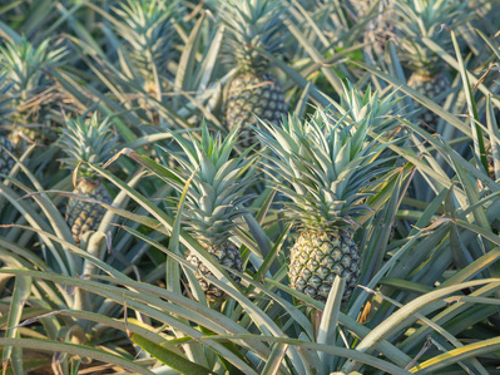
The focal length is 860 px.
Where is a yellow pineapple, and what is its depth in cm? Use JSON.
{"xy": [88, 184], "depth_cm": 172.1}
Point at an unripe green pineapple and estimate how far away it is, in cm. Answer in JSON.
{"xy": [326, 188], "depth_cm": 130.8}
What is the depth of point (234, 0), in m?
1.914
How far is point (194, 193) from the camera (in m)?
1.356
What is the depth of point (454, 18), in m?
1.973
